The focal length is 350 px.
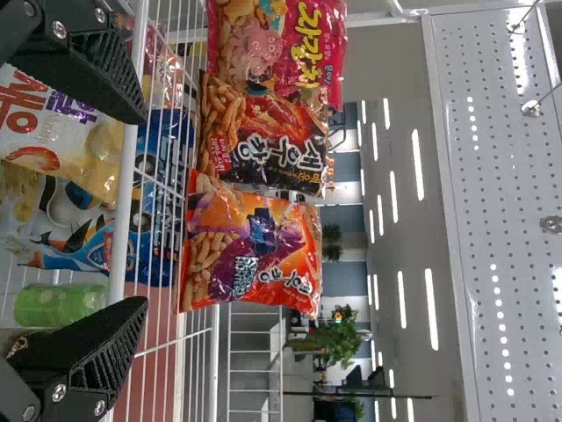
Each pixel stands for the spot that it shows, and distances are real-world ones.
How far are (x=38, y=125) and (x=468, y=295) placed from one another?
0.587 m

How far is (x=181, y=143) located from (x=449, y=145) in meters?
0.409

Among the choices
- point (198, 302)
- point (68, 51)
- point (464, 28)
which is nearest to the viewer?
point (68, 51)

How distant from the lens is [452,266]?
1.597 ft

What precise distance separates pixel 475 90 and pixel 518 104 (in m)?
0.066

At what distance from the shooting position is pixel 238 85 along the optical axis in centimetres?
52.3

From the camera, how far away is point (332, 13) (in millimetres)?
555

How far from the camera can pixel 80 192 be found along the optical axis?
466 mm

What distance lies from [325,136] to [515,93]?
0.993ft

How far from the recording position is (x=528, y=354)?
454mm

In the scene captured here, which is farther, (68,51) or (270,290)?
(270,290)

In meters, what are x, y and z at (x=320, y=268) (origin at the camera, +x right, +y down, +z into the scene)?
(0.052, 0.089, 0.515)

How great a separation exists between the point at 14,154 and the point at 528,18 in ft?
2.482

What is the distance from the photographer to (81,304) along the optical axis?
472 mm

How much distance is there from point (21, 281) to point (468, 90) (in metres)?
0.741

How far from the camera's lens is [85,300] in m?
0.475

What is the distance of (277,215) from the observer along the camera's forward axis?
0.475 metres

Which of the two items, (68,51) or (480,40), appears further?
(480,40)

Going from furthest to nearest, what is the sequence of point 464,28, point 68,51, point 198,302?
point 464,28 > point 198,302 > point 68,51

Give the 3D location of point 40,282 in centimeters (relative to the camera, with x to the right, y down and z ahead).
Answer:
(-37.3, 11.3, 52.4)

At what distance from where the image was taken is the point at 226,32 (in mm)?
507

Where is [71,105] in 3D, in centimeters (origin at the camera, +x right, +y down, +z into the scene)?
(-25.8, -12.5, 41.5)
